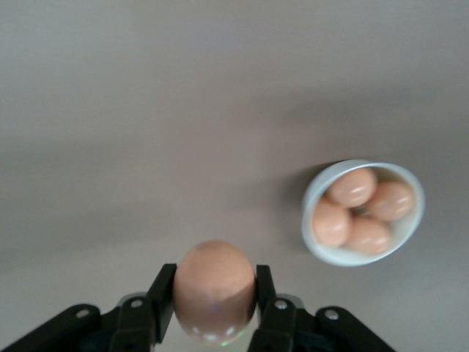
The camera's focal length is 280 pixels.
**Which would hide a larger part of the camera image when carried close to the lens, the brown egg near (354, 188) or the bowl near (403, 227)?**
the bowl

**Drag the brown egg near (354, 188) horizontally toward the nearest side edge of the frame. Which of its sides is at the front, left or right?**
right

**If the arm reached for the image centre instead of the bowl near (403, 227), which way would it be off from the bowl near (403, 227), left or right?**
left

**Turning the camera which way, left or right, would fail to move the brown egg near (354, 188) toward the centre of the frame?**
left

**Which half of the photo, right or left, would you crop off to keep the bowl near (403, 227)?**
left

